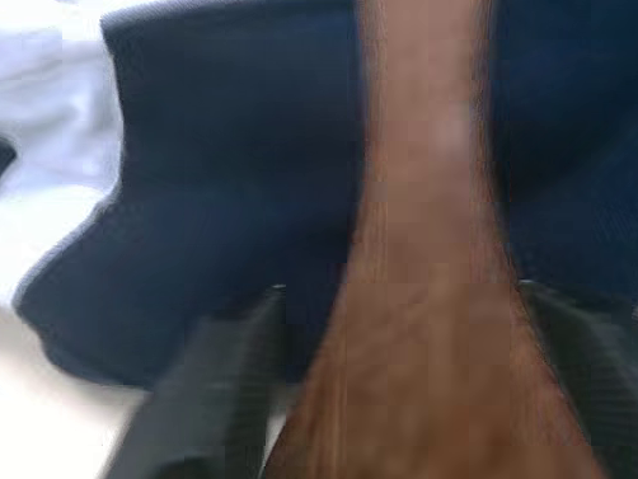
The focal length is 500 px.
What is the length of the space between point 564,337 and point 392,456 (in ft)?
0.109

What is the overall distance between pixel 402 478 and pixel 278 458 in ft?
0.060

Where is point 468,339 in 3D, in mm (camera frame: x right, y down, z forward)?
(21, 14, 68)

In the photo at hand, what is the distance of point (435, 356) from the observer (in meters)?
0.068

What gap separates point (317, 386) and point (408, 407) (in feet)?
0.047

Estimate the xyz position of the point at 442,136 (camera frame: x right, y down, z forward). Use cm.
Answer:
(2.0, -1.7, 8.2)

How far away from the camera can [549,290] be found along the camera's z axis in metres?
0.083

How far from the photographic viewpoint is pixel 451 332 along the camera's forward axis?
0.225 ft

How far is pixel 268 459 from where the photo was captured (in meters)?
0.075

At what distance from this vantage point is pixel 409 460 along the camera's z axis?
6.6 cm

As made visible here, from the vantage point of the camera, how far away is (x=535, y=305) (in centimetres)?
8.3

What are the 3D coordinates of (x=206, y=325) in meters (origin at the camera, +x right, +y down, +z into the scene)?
(-0.018, 0.014, 0.080)

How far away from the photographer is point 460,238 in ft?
0.247

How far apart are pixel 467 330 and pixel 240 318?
1.38 inches

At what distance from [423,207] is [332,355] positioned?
2.6cm

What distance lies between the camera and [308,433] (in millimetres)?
70

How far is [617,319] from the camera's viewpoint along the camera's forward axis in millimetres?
70

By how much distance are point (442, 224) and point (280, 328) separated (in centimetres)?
3.6
